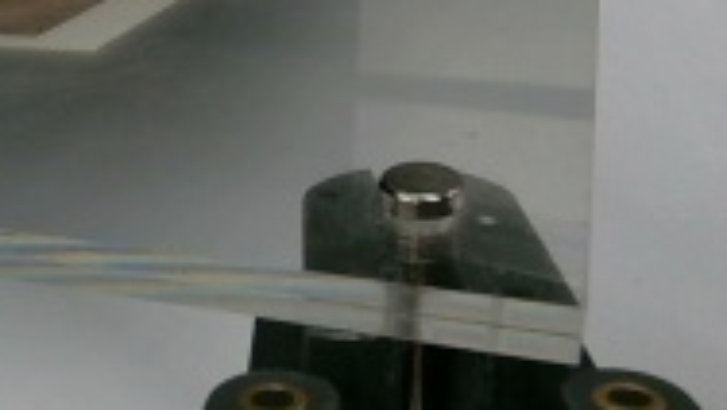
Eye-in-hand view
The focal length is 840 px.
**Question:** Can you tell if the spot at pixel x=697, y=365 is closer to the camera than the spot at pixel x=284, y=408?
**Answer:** no

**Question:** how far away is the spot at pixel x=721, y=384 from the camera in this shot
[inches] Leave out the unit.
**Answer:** 6.0

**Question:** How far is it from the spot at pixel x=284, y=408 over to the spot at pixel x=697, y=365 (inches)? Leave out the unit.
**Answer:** 4.2

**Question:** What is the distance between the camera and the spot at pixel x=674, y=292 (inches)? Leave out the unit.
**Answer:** 6.6

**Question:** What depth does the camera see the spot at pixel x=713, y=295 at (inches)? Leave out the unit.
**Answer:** 6.5

